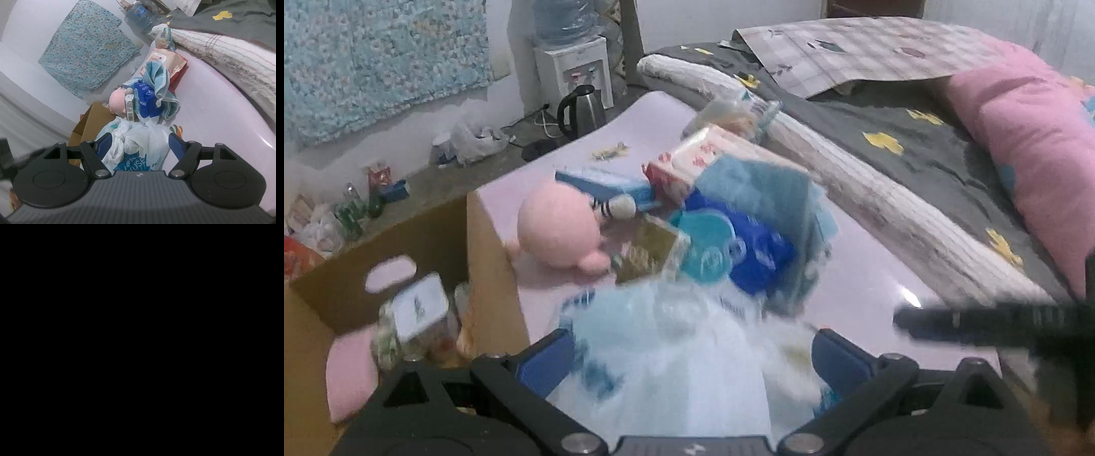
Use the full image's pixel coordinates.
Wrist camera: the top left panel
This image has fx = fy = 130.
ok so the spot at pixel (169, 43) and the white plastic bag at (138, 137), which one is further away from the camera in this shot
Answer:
spot at pixel (169, 43)
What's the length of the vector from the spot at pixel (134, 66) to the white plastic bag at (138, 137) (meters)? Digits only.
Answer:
1.777
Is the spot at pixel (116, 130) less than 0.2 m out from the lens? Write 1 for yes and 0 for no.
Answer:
0
